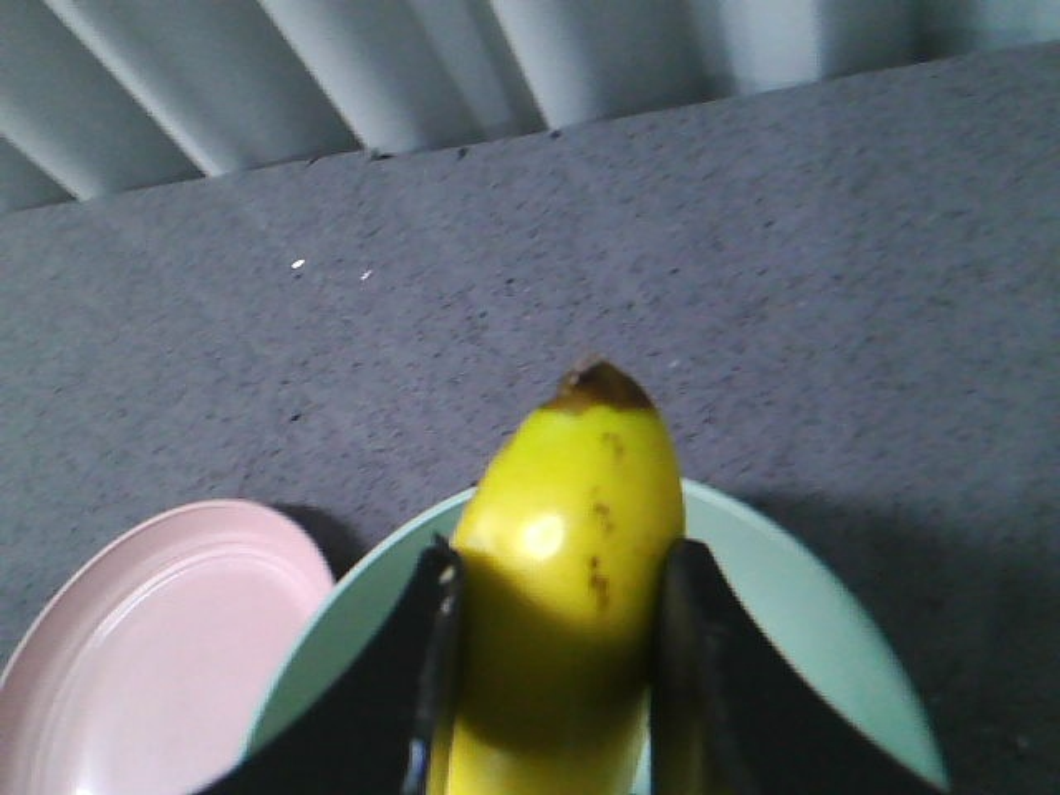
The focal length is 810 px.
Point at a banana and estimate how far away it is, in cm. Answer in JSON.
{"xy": [572, 520], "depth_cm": 9.8}
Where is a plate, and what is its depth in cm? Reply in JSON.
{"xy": [134, 683], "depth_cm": 37.9}
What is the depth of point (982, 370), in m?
0.32
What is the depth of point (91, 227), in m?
0.62
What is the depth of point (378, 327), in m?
0.45
